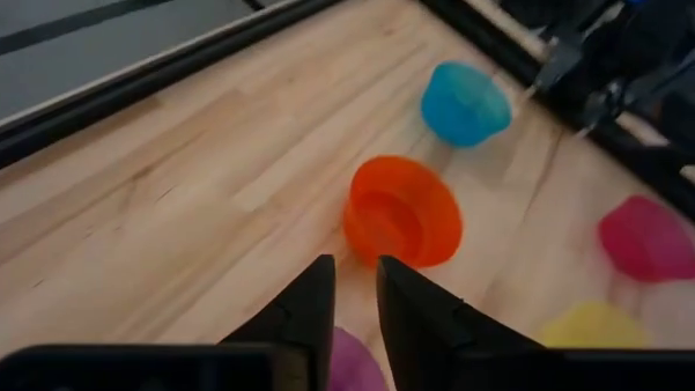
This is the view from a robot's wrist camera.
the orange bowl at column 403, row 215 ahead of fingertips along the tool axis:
0.28 m
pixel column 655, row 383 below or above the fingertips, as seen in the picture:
below
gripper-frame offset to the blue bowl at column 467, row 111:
right: 0.16 m, up: 0.01 m, forward: 0.39 m
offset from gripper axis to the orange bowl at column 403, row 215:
right: 0.07 m, down: 0.08 m
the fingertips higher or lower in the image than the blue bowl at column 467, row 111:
lower
